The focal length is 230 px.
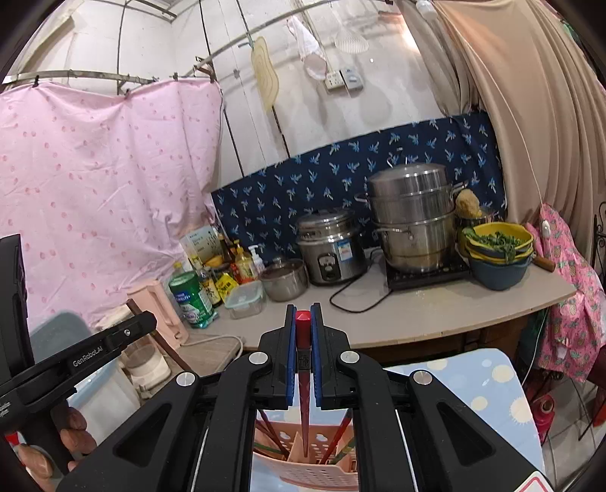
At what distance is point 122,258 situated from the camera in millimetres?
667

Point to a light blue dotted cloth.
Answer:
(489,382)

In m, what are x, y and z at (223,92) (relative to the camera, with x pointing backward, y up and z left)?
(-1.060, 0.934, 0.470)

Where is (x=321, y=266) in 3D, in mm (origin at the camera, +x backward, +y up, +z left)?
(-847, -43, -60)

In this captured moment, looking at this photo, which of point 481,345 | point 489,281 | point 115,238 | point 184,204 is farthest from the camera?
point 184,204

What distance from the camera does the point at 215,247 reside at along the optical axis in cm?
118.8

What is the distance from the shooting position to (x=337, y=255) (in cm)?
82.3

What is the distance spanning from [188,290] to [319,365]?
2.750 ft

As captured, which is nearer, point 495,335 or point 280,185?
point 495,335

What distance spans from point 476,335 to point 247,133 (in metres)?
1.381

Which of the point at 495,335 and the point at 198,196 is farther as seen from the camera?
the point at 198,196

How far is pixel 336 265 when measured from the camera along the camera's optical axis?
831 mm

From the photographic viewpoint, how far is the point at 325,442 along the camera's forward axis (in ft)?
0.879

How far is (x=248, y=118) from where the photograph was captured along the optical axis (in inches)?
43.13

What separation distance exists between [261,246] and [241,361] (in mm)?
1218

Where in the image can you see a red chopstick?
(303,329)

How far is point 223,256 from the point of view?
1.144 m

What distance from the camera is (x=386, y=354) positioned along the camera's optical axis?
576 mm

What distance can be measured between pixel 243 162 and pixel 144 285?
0.851 m
